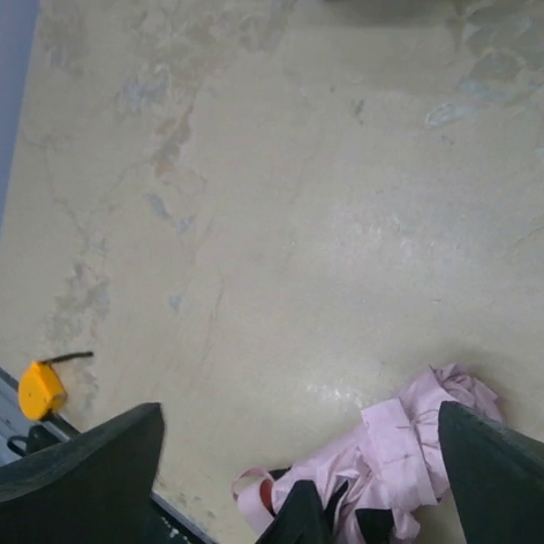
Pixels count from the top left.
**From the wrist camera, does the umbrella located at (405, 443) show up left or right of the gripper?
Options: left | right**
right

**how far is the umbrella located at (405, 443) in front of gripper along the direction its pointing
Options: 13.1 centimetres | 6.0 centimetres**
6.0 centimetres

